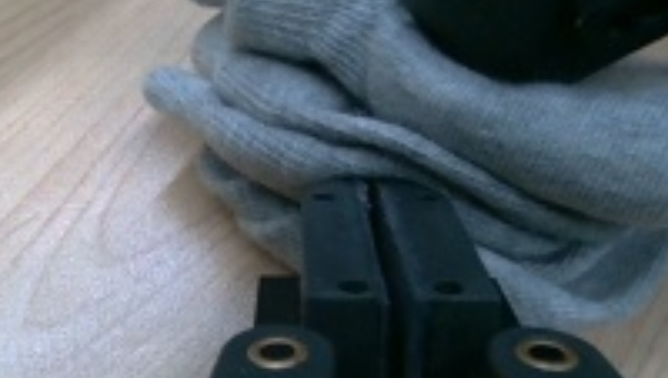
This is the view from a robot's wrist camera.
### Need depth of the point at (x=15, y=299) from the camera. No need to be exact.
4in from the camera.

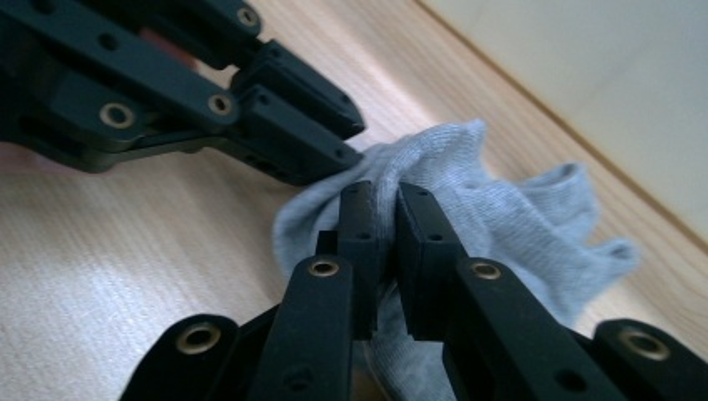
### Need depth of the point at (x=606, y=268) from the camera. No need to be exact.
4in from the camera.

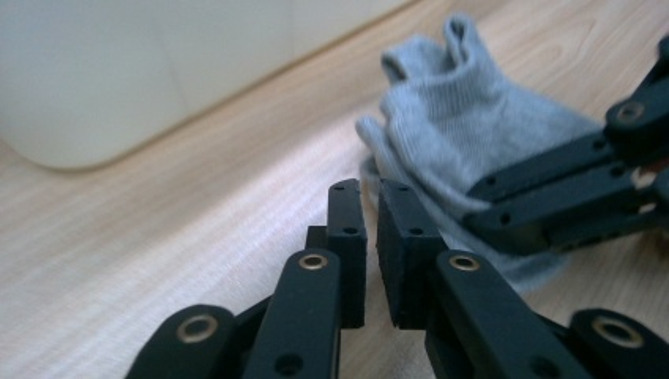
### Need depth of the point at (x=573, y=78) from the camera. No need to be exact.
7in from the camera.

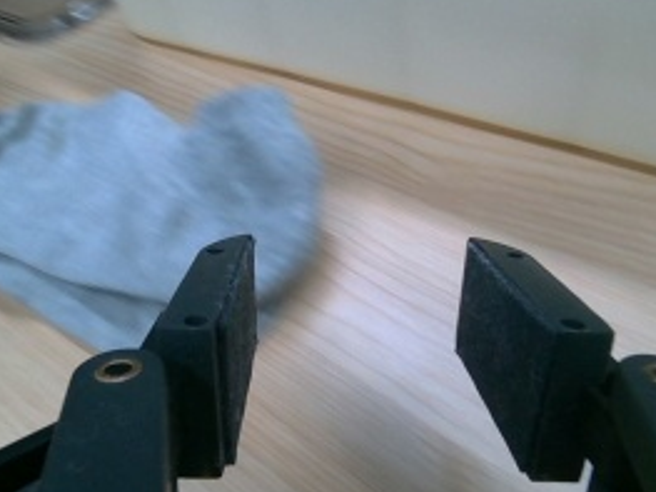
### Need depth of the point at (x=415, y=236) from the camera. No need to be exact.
6in from the camera.

